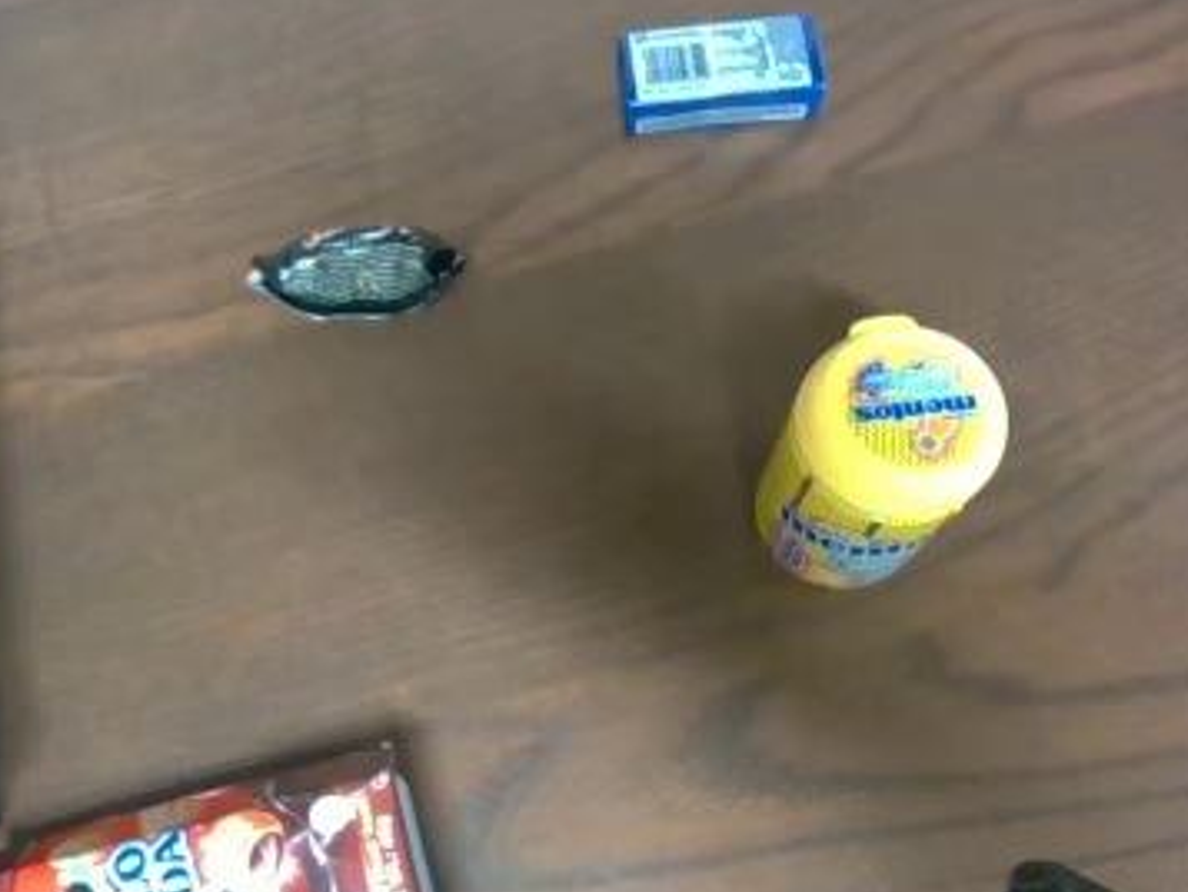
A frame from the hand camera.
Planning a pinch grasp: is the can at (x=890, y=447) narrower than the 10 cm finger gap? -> Yes.
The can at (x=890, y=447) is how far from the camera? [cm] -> 29.2 cm.
